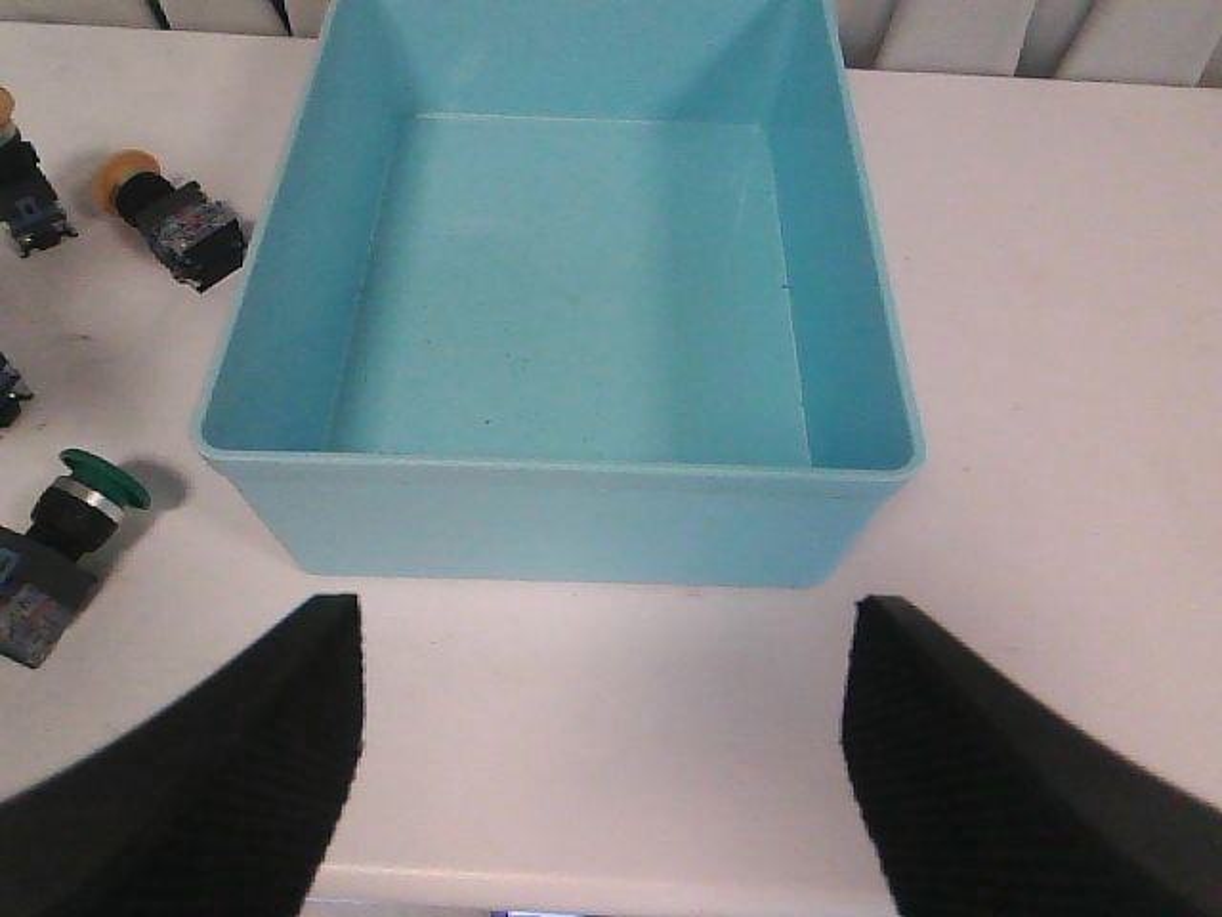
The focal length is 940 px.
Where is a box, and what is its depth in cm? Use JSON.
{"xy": [554, 507], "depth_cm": 32.1}
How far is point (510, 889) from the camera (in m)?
0.324
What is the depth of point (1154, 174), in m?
0.539
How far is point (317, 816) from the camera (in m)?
0.099
